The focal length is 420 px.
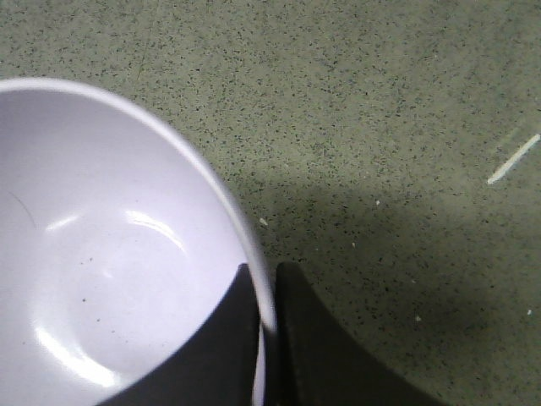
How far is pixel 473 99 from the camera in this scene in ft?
1.136

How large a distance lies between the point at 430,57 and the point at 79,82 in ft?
0.992

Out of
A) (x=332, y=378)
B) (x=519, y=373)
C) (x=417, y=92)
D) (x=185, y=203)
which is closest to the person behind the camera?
(x=332, y=378)

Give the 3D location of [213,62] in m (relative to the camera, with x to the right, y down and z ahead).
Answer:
(-0.050, -0.111, 0.367)

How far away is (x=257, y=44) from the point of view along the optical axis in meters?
0.373

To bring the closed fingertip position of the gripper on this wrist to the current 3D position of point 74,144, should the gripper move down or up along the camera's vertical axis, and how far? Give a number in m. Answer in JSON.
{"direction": "up", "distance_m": 0.046}

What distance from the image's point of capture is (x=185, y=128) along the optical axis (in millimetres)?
344

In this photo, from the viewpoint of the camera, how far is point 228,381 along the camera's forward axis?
6.4 centimetres

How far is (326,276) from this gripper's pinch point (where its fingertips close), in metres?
0.187

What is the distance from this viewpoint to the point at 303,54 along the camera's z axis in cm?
36.8

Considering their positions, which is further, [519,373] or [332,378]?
[519,373]

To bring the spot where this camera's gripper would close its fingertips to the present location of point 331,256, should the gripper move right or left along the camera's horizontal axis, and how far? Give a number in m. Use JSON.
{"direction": "right", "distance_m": 0.044}

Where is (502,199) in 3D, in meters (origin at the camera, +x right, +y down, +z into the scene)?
(0.173, 0.007, 0.315)

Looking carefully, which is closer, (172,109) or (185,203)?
(185,203)

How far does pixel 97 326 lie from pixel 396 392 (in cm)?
13.3

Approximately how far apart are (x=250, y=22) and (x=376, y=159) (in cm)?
17.0

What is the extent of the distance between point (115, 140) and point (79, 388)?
9.2cm

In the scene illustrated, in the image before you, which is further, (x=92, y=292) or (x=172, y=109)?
(x=172, y=109)

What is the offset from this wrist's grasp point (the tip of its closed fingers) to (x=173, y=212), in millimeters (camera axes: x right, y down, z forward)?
(-35, -22, 32)

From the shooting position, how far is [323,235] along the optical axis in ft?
1.018

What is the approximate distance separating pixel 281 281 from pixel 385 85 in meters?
0.289

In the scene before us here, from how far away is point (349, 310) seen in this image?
29.1 centimetres

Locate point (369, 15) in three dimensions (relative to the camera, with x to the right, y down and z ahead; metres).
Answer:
(0.089, -0.156, 0.381)

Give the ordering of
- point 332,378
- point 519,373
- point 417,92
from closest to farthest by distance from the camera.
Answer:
point 332,378 → point 519,373 → point 417,92

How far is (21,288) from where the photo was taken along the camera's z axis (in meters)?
0.162

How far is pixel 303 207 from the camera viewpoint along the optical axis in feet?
1.046

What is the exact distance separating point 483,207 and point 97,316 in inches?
10.74
